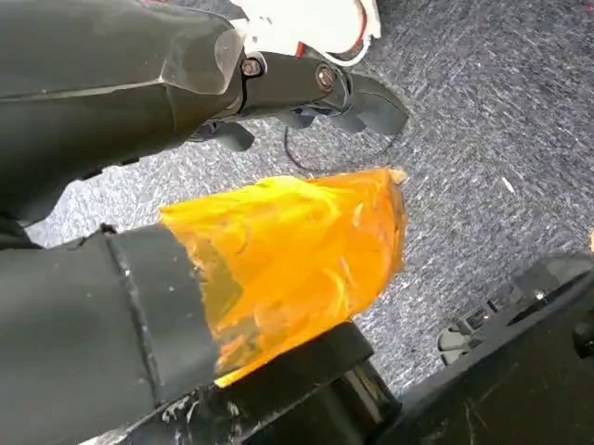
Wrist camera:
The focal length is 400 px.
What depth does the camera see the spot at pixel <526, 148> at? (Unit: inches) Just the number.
21.7
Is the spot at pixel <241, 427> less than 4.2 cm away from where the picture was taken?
no
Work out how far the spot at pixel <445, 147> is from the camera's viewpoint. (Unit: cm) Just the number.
61.9
